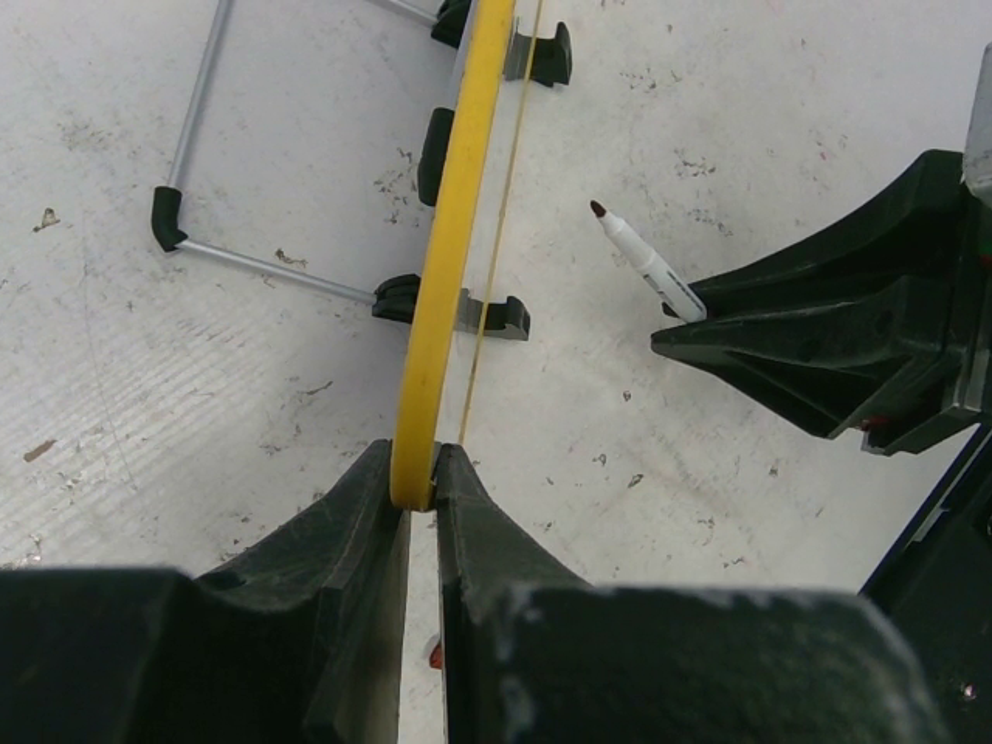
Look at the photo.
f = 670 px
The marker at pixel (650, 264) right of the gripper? Yes
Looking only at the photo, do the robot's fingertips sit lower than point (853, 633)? No.
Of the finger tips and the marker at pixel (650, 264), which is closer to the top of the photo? The marker at pixel (650, 264).
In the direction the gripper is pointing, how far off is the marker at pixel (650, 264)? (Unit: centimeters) Roughly 11.2 cm.
